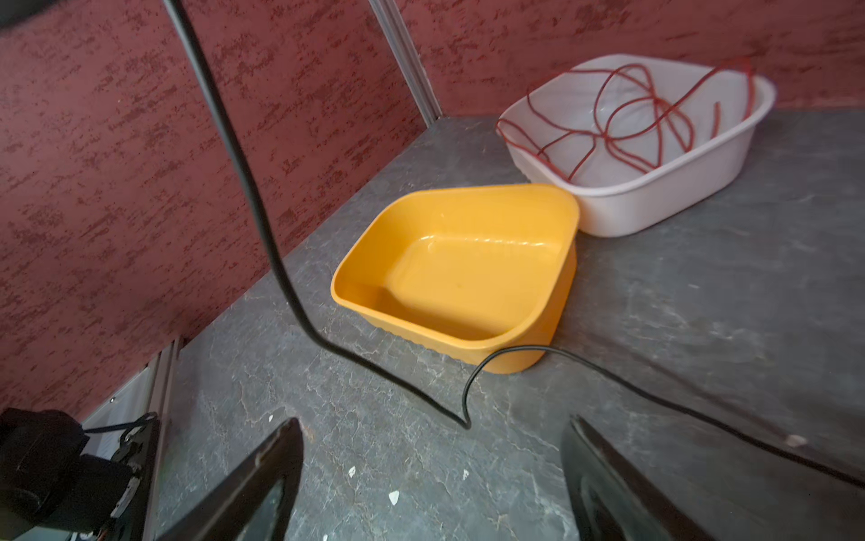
fingertips to the yellow tub at column 457, row 269 under 20 cm? no
Is the white tub at column 626, row 199 right of the gripper or left of it? Answer in a sentence. To center on the white tub at column 626, row 199, the arm must translate right.
I need the approach-axis distance from the fingertips to the white tub at column 626, row 199. Answer in a sentence. Counting only the direction the gripper points, the white tub at column 626, row 199 is ahead of the jaw tips by 17.2 cm.
Where does the white tub at column 626, row 199 lie vertically with respect to the gripper's line of approach, according to the wrist camera? Answer in a sentence. In the gripper's frame, the white tub at column 626, row 199 sits relative to its pointing line, up or down, at 2.1 cm up.
